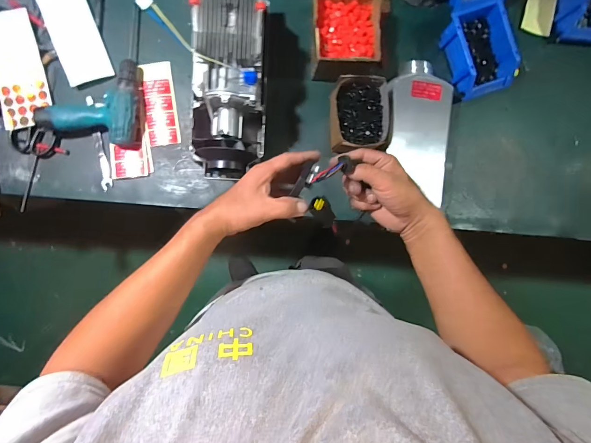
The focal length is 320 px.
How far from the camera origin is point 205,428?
0.620 ft

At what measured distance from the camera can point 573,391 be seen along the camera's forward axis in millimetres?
309

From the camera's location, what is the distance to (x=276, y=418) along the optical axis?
0.193m

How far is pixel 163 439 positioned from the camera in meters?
0.188

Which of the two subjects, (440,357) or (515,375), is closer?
(440,357)

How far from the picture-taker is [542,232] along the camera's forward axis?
806 millimetres

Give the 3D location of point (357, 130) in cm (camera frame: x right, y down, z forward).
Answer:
(13.3, -19.8, 69.5)

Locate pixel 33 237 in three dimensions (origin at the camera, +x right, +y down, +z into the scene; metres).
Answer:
(-1.122, 0.067, 1.345)

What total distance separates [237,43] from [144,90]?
0.937 feet

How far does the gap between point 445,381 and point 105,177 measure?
752 mm

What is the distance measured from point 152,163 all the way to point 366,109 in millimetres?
495

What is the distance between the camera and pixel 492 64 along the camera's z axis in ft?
2.486

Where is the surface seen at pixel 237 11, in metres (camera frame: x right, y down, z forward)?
(-0.103, -0.369, 0.556)

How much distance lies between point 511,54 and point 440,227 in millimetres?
569

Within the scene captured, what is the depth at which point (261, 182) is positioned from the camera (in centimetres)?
41.5

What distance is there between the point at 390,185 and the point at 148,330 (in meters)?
0.342

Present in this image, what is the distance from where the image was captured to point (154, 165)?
0.725 meters

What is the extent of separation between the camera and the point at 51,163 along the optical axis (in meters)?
0.708

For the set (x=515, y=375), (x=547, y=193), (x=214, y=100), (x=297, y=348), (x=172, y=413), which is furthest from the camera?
(x=547, y=193)

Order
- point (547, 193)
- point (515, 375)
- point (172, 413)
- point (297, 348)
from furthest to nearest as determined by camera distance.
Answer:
point (547, 193), point (515, 375), point (297, 348), point (172, 413)

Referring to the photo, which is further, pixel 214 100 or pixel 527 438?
pixel 214 100

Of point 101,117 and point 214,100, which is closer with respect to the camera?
point 214,100

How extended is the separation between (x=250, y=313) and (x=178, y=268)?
123 millimetres
